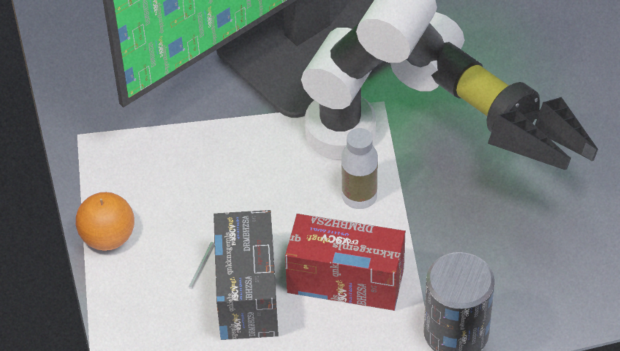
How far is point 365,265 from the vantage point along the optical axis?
2007 mm

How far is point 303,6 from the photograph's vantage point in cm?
225.2

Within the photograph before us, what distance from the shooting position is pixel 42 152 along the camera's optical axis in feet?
10.39

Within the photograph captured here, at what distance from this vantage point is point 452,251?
6.930 ft

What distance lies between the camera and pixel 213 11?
2.12m

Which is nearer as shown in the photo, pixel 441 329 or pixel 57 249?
pixel 441 329

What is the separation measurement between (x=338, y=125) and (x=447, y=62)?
0.15 m

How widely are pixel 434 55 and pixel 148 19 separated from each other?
13.43 inches

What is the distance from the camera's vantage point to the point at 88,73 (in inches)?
90.33

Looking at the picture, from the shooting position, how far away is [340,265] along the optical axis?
2.01 m

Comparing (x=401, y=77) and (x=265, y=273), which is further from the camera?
(x=401, y=77)

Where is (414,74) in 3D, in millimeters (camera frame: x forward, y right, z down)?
(2164, 125, -121)

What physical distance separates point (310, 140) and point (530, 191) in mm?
273

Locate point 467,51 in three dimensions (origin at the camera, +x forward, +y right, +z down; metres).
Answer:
(2.304, 0.201, -0.158)

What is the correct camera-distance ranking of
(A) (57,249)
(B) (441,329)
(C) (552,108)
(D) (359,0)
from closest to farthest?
(B) (441,329) → (C) (552,108) → (D) (359,0) → (A) (57,249)

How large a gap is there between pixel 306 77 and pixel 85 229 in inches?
12.29

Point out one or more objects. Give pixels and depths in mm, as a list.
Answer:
- bottle [359, 170]: 2091 mm

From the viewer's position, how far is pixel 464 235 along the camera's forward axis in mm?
2126
